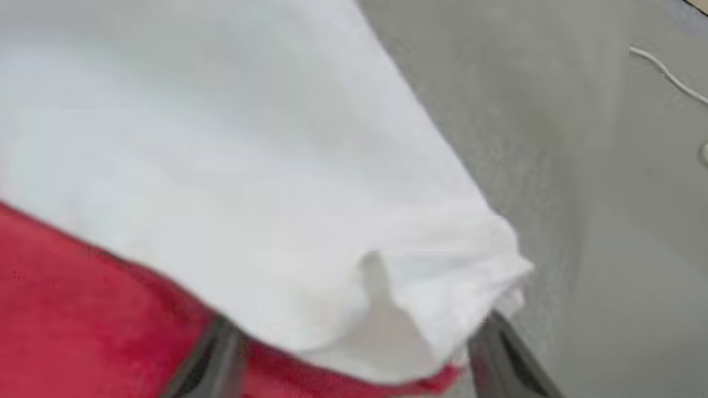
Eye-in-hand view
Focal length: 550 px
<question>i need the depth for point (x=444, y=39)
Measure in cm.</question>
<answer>The distance between the lens and point (x=444, y=39) is 18.7 cm.</answer>
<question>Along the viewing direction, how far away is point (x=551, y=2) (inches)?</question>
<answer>Point (x=551, y=2) appears at a camera distance of 9.7 in.</answer>
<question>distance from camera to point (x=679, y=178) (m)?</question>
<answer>The estimated depth of point (x=679, y=178) from the camera is 0.766 m.</answer>
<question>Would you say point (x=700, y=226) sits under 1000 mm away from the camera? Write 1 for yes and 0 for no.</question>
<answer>1</answer>
